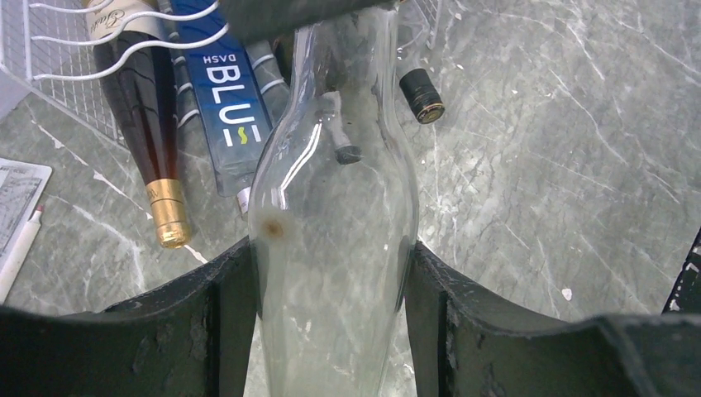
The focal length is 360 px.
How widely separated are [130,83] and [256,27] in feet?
1.18

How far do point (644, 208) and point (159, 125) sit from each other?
0.48 m

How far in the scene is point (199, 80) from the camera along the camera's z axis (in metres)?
0.33

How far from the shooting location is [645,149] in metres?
0.36

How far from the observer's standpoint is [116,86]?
352 millimetres

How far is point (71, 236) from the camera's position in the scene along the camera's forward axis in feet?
1.22

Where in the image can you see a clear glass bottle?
(331, 190)

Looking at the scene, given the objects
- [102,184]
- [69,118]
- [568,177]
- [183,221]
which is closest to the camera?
[183,221]

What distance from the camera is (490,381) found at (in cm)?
5.9

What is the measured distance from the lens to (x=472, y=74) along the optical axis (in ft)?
1.32

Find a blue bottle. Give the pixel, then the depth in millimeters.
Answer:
[226, 92], 329 millimeters

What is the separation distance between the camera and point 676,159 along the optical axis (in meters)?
0.35

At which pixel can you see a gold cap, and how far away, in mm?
(169, 217), 326 mm

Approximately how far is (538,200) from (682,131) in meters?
0.17

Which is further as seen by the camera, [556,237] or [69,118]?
[69,118]

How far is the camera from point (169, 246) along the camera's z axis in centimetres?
32.6

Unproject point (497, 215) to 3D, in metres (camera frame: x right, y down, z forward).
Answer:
(0.145, 0.014, 0.349)

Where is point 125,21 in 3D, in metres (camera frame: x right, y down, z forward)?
(-0.228, -0.183, 0.359)

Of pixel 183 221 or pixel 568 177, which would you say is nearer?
pixel 183 221

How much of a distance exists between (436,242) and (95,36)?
0.40 meters
